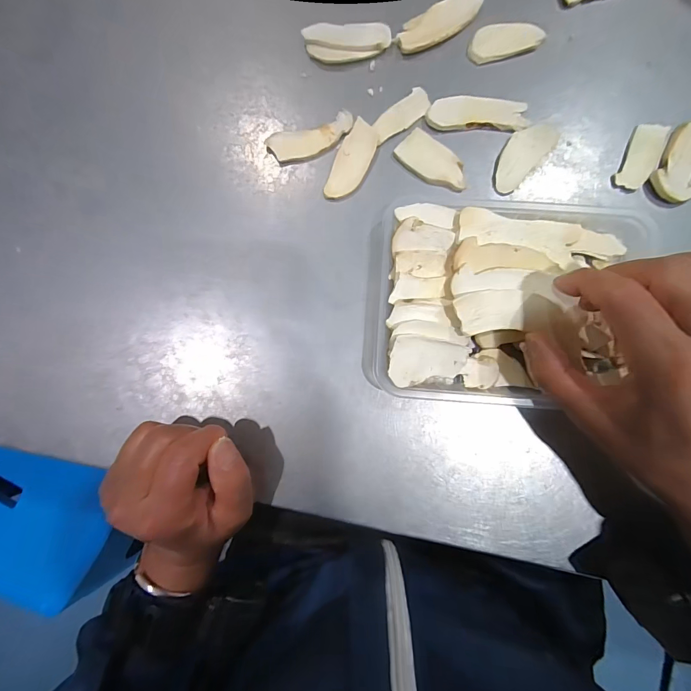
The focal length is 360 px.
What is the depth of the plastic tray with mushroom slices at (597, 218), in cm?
23.7
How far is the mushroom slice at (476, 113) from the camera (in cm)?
25.8
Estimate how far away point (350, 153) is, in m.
0.26
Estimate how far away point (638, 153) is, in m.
0.25
